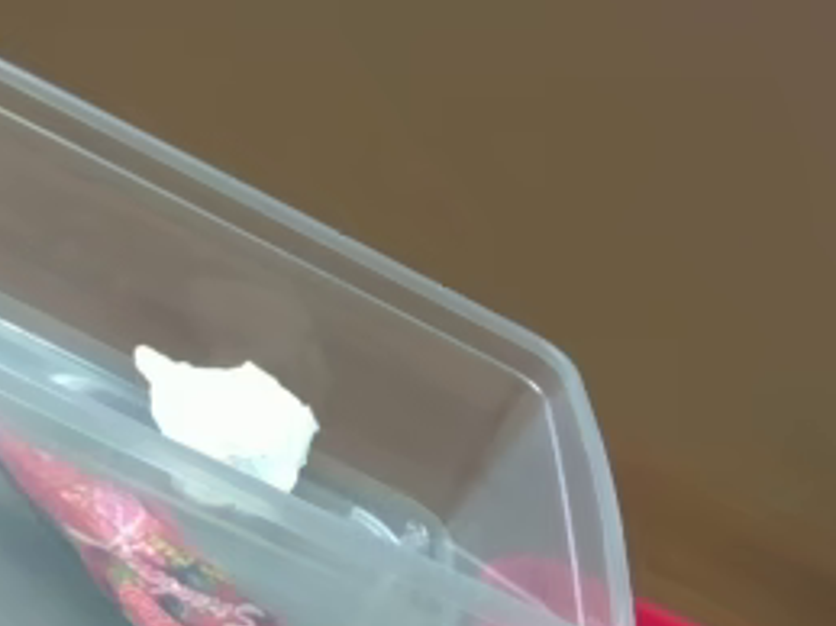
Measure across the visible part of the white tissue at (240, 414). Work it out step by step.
Real span ≈ 6.9 cm
Edges: (136, 366), (309, 446)
Span in the image = √((309 - 136)² + (446 - 366)²) = 191 px
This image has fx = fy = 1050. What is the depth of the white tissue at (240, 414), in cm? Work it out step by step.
Distance from the camera = focal length · real span / span in the image = 1050 · 6.9 / 191 = 37.9 cm
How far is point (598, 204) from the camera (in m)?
0.591
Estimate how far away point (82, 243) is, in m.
0.412
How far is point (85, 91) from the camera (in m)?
0.580
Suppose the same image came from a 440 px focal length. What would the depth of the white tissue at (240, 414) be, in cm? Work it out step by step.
Distance from the camera = focal length · real span / span in the image = 440 · 6.9 / 191 = 15.9 cm
